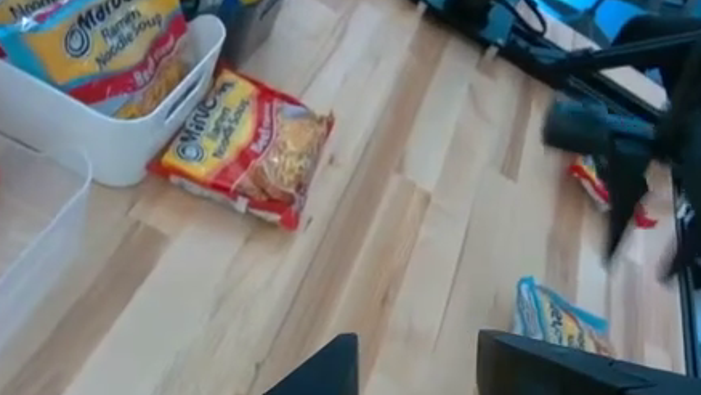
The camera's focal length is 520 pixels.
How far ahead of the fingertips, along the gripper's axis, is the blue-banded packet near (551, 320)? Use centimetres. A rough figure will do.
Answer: 30 centimetres
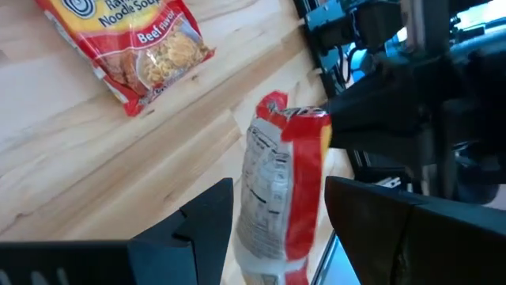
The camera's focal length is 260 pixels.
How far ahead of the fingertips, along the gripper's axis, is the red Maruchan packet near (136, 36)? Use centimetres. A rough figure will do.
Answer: 16 centimetres
